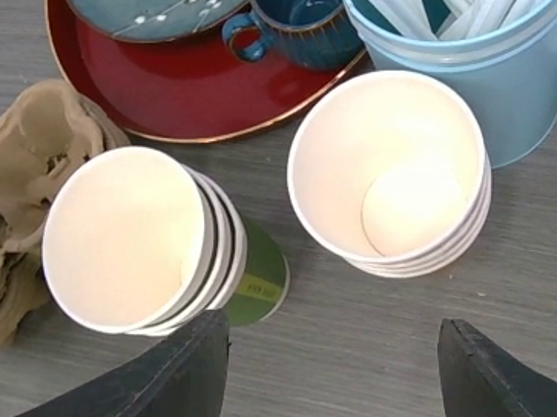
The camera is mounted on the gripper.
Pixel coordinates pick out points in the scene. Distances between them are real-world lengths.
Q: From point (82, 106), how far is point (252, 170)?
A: 119 millimeters
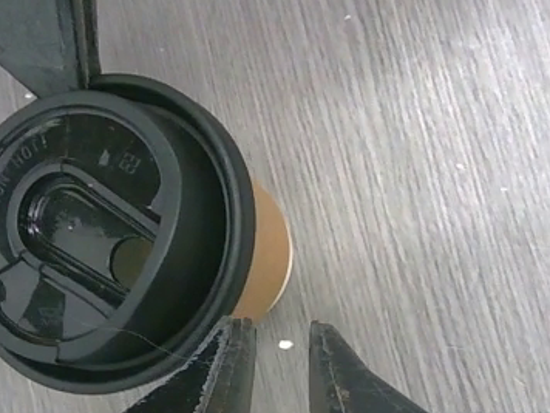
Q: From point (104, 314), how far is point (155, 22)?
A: 174 millimeters
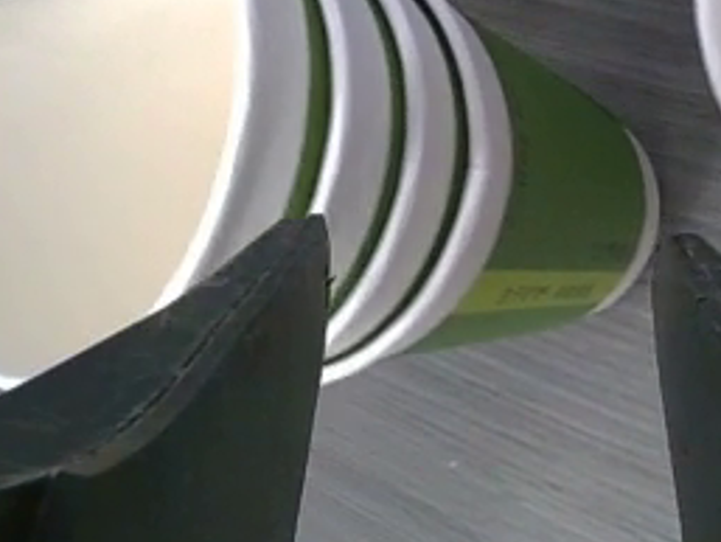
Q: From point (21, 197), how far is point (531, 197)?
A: 95 millimeters
